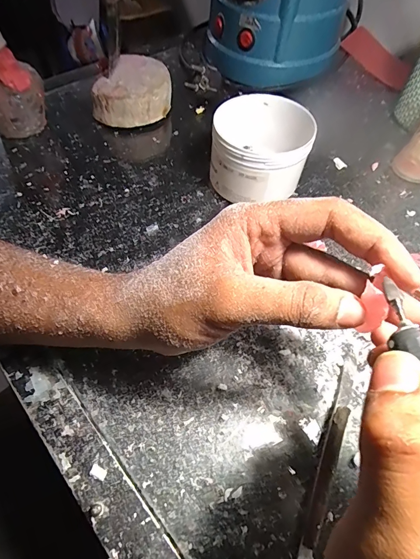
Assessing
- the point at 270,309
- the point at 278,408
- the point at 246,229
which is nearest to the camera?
the point at 270,309

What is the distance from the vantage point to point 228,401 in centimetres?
23.5

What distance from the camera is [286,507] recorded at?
198mm

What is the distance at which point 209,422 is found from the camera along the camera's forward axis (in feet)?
0.737

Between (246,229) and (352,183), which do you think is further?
(352,183)

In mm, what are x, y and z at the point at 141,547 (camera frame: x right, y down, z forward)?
(-41, 159, 180)

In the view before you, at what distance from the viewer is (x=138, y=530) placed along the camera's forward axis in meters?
0.185

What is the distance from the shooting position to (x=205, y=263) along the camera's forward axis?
0.549 feet

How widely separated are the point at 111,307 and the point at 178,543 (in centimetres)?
14.6

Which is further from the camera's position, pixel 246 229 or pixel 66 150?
pixel 66 150

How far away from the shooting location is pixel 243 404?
0.770 ft

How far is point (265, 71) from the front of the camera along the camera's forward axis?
0.457 m

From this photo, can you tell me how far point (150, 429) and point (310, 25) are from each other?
1.521 feet

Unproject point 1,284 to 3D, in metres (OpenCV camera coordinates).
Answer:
(-0.126, 0.004, 0.197)

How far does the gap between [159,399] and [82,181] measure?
9.65 inches

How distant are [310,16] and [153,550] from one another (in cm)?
52.6

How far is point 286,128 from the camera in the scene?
38.1 centimetres

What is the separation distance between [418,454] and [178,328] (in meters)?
0.106

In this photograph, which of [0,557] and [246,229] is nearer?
[246,229]

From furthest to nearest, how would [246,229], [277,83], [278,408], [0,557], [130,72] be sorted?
[277,83] → [130,72] → [0,557] → [278,408] → [246,229]

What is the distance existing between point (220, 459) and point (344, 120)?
1.393 ft

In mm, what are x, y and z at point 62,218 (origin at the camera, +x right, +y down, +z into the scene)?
(-143, -56, 327)

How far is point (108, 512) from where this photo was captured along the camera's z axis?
0.619 ft
